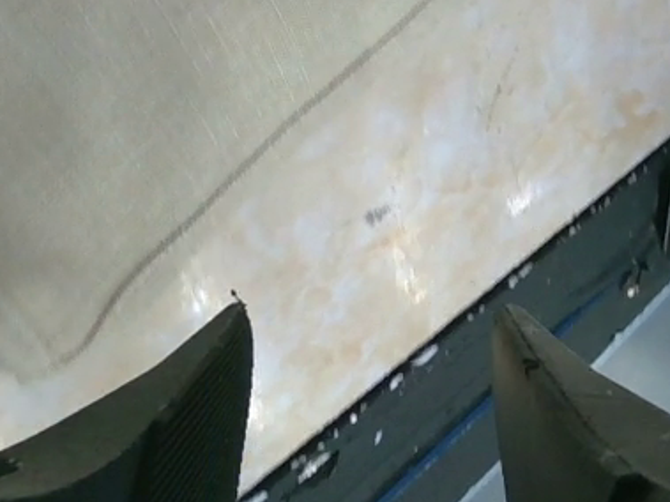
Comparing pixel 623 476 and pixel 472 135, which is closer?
pixel 623 476

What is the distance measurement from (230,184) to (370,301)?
0.088m

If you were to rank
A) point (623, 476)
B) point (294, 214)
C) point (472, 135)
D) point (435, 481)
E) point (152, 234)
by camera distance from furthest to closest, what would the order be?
point (435, 481) → point (472, 135) → point (294, 214) → point (152, 234) → point (623, 476)

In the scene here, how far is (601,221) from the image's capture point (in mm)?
388

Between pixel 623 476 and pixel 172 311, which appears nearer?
pixel 623 476

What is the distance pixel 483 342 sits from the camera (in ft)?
1.157

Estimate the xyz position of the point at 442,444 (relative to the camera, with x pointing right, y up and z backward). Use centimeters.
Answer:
(5.1, -9.2, -36.4)

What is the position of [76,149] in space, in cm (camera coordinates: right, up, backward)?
(-6.0, 2.4, -17.9)

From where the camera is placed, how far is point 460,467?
0.382m

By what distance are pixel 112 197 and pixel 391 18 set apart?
0.325ft

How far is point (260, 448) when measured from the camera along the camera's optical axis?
0.275 meters

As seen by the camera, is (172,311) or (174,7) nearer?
(174,7)

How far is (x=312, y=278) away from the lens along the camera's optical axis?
25.5 cm

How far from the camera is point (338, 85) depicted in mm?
226

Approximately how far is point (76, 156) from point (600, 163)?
0.864 ft

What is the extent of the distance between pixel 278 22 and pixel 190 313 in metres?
0.087

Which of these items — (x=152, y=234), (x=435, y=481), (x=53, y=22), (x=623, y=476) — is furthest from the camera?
(x=435, y=481)

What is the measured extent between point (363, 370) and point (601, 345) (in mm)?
209

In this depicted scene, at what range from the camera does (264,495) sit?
289 millimetres

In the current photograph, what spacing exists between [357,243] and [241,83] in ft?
0.267

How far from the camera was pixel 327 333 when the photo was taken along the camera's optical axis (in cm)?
27.4

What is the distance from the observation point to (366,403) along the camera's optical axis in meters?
0.310

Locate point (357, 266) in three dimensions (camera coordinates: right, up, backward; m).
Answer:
(0.008, -0.005, -0.269)
